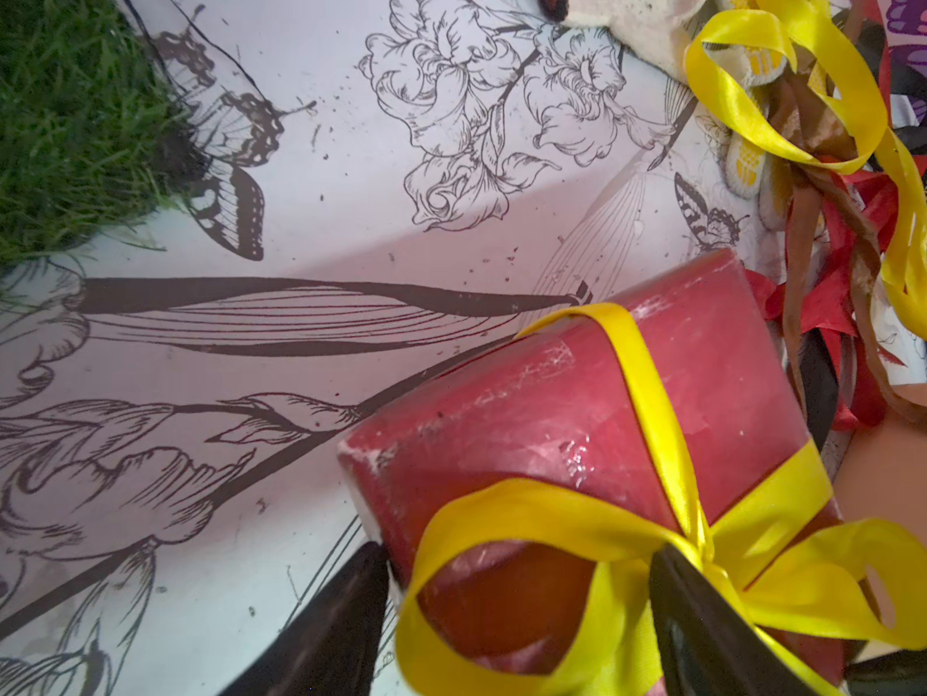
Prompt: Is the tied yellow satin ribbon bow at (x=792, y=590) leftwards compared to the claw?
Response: No.

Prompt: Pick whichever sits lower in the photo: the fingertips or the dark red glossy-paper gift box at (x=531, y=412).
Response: The fingertips.

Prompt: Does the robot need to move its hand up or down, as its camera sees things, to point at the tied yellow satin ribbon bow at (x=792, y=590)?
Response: Down.

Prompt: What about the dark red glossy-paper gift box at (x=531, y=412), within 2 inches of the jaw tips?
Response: Yes.

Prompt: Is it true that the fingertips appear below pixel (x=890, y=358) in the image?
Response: Yes.

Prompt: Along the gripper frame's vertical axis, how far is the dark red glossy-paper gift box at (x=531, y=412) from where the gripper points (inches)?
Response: 1.2 inches up.

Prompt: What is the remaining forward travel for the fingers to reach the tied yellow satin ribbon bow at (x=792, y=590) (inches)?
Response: 0.3 inches.

